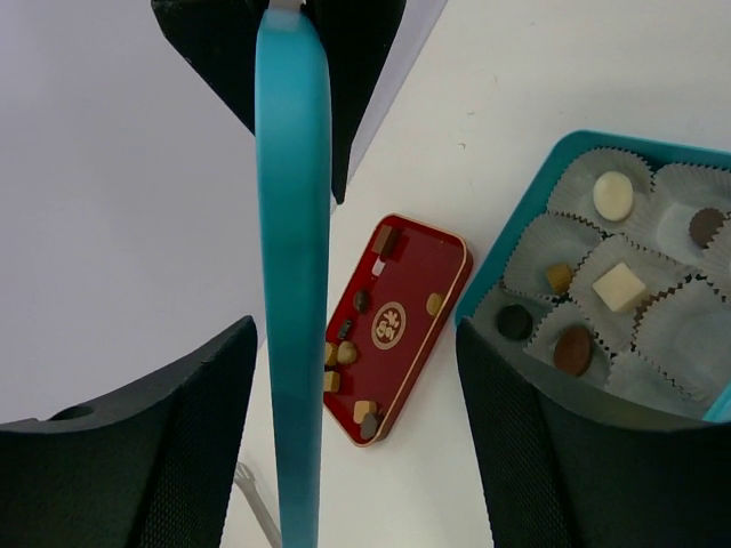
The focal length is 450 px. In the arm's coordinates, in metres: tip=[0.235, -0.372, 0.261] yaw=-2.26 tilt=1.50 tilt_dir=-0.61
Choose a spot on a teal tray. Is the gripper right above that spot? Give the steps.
Teal tray: pixel (658, 153)
Going straight down, the gripper lands at: (646, 443)
Offset right in the image ≈ 0.081 m
Offset up in the image ≈ 0.165 m
Image right, in the arm's axes = (cos(yaw), sin(yaw)) = (cos(-2.26), sin(-2.26)) = (-0.636, -0.772)
Image up, in the arm's axes = (-sin(yaw), cos(yaw)) = (0.772, -0.636)
Move = offset right * image right + offset up * image up = 0.081 * (-0.636, -0.772) + 0.165 * (0.772, -0.636) = (0.076, -0.167) m
Goal = tip + move = (0.235, -0.372) + (0.076, -0.167) = (0.311, -0.539) m
Length of the move = sqrt(0.076^2 + (-0.167)^2) = 0.183 m
Lined up (within 0.02 m)? 0.183 >= 0.02, so no
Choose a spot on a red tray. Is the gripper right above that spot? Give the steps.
Red tray: pixel (427, 262)
Going straight down, the gripper lands at: (646, 443)
Offset right in the image ≈ -0.153 m
Offset up in the image ≈ 0.219 m
Image right, in the arm's axes = (cos(yaw), sin(yaw)) = (cos(-2.26), sin(-2.26)) = (-0.636, -0.772)
Image up, in the arm's axes = (-sin(yaw), cos(yaw)) = (0.772, -0.636)
Move = offset right * image right + offset up * image up = -0.153 * (-0.636, -0.772) + 0.219 * (0.772, -0.636) = (0.266, -0.021) m
Goal = tip + move = (0.235, -0.372) + (0.266, -0.021) = (0.501, -0.393) m
Length of the move = sqrt(0.266^2 + (-0.021)^2) = 0.267 m
Lined up (within 0.02 m)? 0.267 >= 0.02, so no
